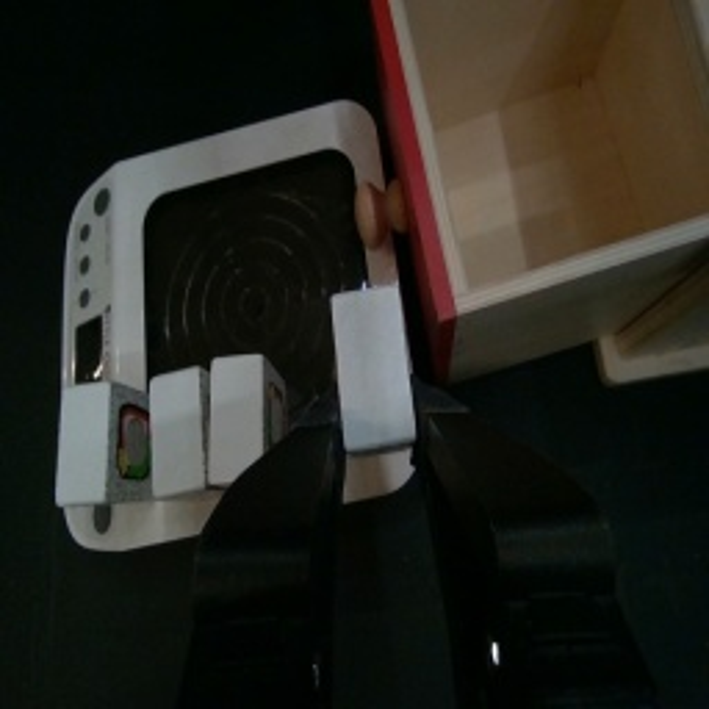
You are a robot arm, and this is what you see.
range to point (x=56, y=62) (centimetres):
29.2
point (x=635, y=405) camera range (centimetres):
21.0
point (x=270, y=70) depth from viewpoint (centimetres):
27.3
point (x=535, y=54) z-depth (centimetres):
21.6
